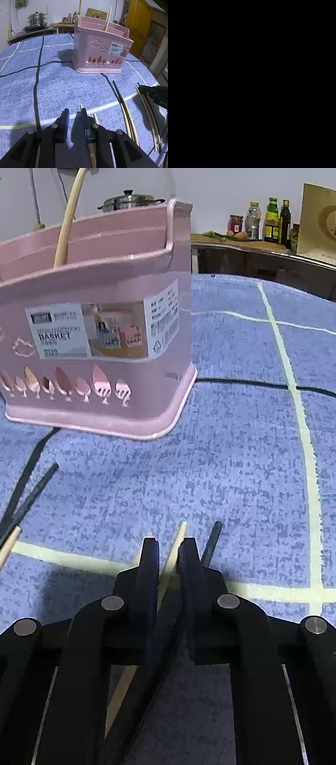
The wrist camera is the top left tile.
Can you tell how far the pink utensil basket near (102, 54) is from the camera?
Its depth is about 17.4cm.
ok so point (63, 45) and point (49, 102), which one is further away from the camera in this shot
I think point (63, 45).
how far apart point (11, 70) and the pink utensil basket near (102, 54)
My estimate is 26.2cm.
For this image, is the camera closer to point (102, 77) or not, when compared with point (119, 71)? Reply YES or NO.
YES
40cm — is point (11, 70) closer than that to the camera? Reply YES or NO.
YES
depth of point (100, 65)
Maybe 19.7cm.
